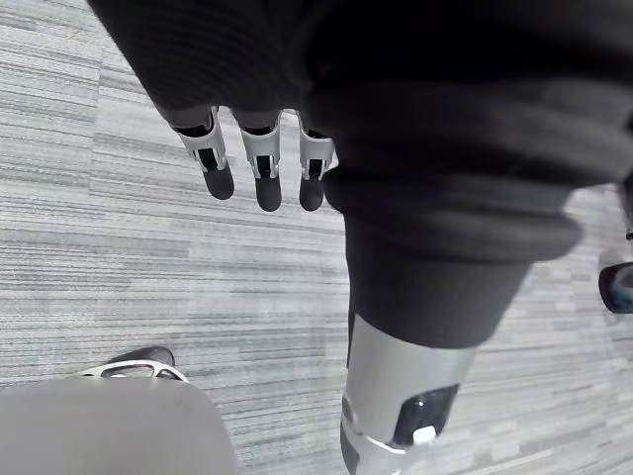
Input: the point at (72, 53) further than 1000 mm from cam
(Y/N)
Output: N
Input: Could you check if the point at (156, 308) is closer to the camera than 300 mm? (Y/N)
Output: N
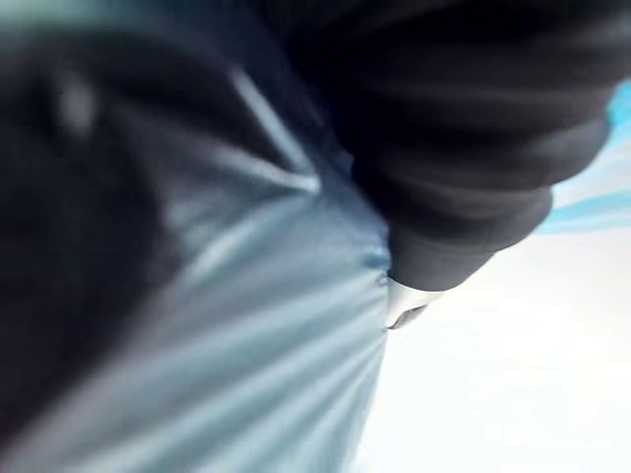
Input: the point at (263, 273) further than 50 mm from cam
(Y/N)
Output: Y
Input: Could you check if the point at (263, 62) is closer to the camera than 160 mm? (Y/N)
Output: Y
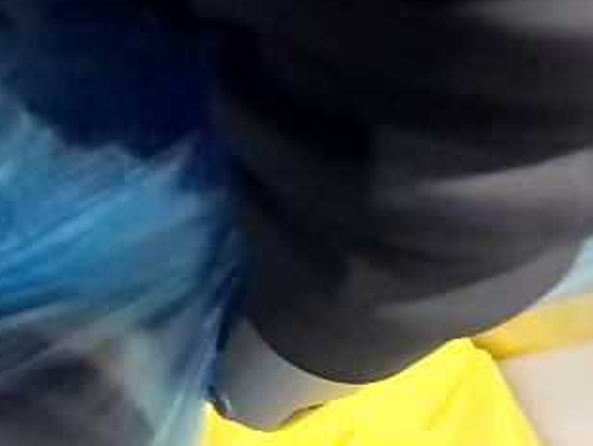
Input: the point at (377, 192) further than 35 mm from cam
(Y/N)
Output: Y
Input: Could you check if the point at (264, 25) is closer to the camera than 100 mm? (Y/N)
Output: Y
